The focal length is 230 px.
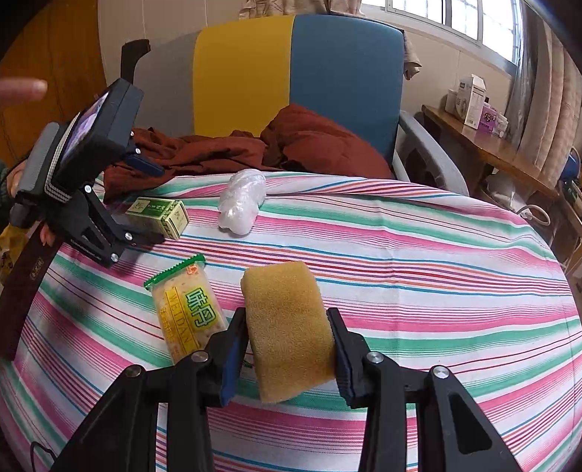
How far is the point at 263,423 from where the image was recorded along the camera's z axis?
0.355 feet

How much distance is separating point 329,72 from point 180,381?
81.3 centimetres

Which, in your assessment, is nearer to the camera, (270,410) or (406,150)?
(270,410)

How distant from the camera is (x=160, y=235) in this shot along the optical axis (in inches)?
8.49

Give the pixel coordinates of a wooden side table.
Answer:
(489, 148)

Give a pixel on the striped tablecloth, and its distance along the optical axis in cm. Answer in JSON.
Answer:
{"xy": [403, 252], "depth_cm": 20.6}

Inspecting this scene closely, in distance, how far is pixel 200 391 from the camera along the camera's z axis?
59 mm

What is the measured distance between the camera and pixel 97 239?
0.145 meters

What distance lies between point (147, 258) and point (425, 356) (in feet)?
0.887

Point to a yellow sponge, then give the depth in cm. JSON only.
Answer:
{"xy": [285, 327], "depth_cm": 9.7}

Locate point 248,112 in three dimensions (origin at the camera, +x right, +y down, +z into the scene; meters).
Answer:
(-0.146, -0.440, 0.718)

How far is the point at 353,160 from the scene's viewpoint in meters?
0.409

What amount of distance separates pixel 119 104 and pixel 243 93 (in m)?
0.702

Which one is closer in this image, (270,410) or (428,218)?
(270,410)

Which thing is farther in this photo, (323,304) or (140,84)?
(140,84)

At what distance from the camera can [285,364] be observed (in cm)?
8.6

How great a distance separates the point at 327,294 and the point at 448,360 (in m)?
0.119

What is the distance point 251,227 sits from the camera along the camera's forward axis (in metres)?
0.218

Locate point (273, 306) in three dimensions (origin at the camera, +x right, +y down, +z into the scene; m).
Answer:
(-0.008, 0.033, 0.104)

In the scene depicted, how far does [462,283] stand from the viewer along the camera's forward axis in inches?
7.00
